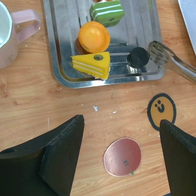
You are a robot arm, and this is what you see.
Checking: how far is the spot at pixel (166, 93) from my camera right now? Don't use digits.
Forty-two centimetres.
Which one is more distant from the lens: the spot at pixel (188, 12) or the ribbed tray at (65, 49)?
The spot at pixel (188, 12).
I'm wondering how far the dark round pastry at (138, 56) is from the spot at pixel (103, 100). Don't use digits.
Twelve centimetres.
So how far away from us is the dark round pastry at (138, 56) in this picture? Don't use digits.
Thirty-nine centimetres.
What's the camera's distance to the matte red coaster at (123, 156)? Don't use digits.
Thirty-seven centimetres.
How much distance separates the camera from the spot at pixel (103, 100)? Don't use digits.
Thirty-seven centimetres.
